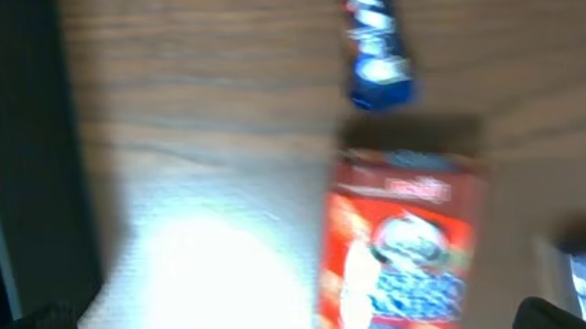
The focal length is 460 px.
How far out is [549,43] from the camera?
0.25 meters

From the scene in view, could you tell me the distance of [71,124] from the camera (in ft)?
0.84

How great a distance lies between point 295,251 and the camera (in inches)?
11.04

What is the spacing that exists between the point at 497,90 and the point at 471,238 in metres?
0.09

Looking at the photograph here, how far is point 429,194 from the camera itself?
228mm

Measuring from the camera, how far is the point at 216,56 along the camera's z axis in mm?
252

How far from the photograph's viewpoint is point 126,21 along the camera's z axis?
247 millimetres

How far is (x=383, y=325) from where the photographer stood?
24.6 centimetres

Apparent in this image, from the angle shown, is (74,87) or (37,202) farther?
(74,87)

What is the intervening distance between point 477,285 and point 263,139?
0.528ft

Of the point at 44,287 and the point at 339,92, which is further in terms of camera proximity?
the point at 339,92

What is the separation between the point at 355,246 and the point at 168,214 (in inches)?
4.47

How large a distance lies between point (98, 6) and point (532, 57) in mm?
237

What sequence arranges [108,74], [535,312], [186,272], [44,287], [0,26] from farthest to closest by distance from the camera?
[186,272], [108,74], [44,287], [0,26], [535,312]

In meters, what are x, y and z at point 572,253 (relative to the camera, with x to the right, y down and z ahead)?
(0.161, 0.051, 0.265)

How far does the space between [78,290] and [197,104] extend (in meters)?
0.12

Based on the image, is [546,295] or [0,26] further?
[546,295]

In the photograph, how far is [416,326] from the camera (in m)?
0.24

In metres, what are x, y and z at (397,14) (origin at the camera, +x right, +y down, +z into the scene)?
(0.056, -0.080, 0.247)

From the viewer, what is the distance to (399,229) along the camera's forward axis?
0.23m

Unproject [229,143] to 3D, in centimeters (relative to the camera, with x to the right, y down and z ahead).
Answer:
(-3.7, -1.2, 26.4)

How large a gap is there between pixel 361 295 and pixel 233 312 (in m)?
0.09

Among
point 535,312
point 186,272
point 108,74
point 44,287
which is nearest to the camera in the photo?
point 535,312
